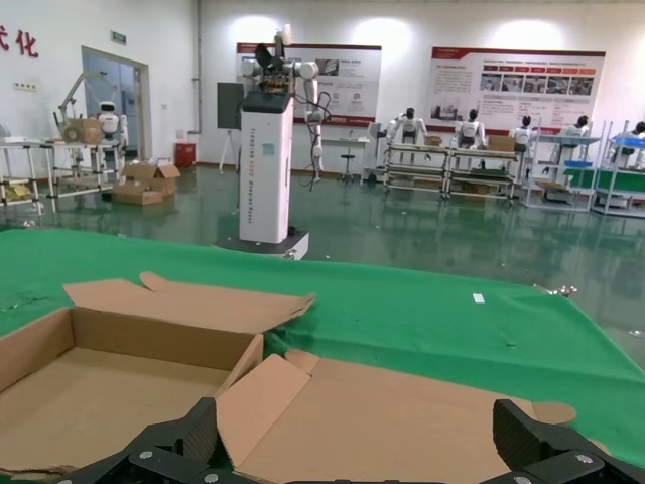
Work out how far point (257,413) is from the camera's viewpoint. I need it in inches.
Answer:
around 14.0in
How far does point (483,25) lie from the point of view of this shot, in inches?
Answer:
around 224.7in
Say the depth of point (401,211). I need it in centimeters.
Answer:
around 488.0cm
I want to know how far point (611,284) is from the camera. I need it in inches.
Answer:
around 116.6in
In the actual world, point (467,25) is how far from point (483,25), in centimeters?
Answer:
around 22.6cm
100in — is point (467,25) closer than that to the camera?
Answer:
no
